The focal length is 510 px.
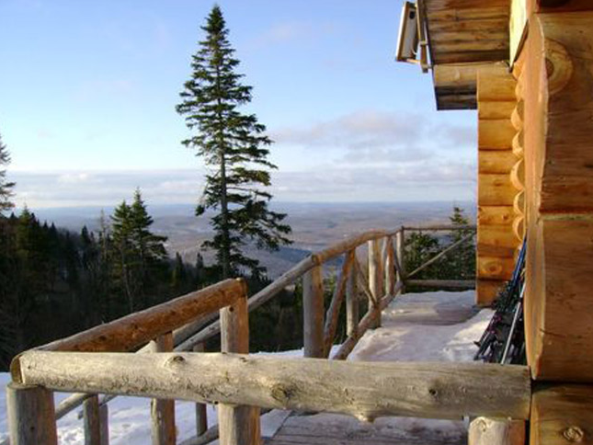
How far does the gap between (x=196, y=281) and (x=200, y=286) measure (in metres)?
3.44

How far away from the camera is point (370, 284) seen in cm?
606

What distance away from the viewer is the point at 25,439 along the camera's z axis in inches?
63.6

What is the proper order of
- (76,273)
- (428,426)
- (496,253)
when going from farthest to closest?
(76,273) > (496,253) > (428,426)

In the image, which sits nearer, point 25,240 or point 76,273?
point 25,240

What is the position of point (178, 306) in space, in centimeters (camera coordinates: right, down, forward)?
(-51, 36, 221)

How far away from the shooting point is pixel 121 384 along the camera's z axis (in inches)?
61.7

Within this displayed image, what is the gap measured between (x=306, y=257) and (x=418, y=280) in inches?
192

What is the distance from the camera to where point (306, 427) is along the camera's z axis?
326 centimetres

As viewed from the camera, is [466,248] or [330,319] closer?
[330,319]

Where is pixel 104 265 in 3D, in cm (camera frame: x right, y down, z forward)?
(-1096, 244, 2921)

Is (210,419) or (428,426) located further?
(210,419)

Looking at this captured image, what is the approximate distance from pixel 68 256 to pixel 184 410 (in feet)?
101

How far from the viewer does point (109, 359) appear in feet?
5.20

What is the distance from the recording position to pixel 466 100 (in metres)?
6.38

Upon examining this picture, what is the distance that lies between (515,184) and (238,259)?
15613 mm

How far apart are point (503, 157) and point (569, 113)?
4471 mm

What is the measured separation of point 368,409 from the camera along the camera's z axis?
4.47 feet

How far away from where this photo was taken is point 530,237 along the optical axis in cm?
140

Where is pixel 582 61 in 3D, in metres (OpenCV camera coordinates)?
(0.68, -0.38, 1.21)

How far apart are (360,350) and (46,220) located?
3463 cm

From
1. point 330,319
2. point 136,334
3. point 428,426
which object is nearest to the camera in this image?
point 136,334

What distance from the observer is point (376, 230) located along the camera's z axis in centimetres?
605
